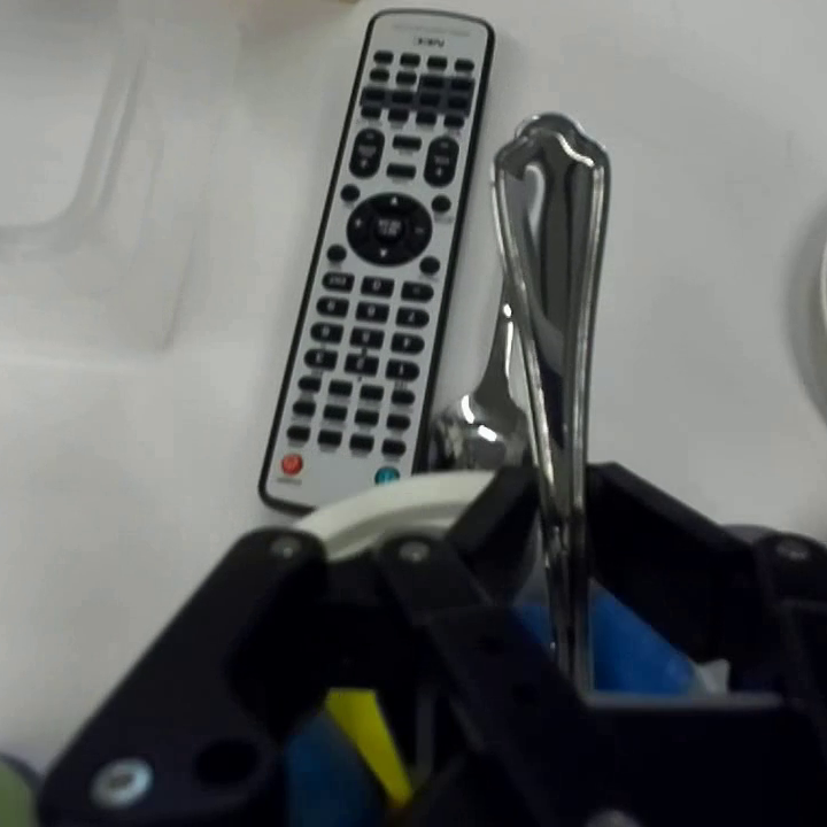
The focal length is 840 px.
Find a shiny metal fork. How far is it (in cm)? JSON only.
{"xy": [556, 229], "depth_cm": 15.3}
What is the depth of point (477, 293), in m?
0.307
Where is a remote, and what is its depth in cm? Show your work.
Pixel: (381, 265)
Endpoints: (314, 251), (451, 279)
Size in pixels = √((451 - 314)² + (279 - 251)²) = 140 px
Real size ≈ 4.9 cm
Distance from the camera = focal length · real size / size in pixels = 840 · 4.9 / 140 = 29.4 cm
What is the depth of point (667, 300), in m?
0.303
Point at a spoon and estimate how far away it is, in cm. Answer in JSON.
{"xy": [479, 430], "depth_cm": 26.8}
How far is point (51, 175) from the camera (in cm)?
33.2
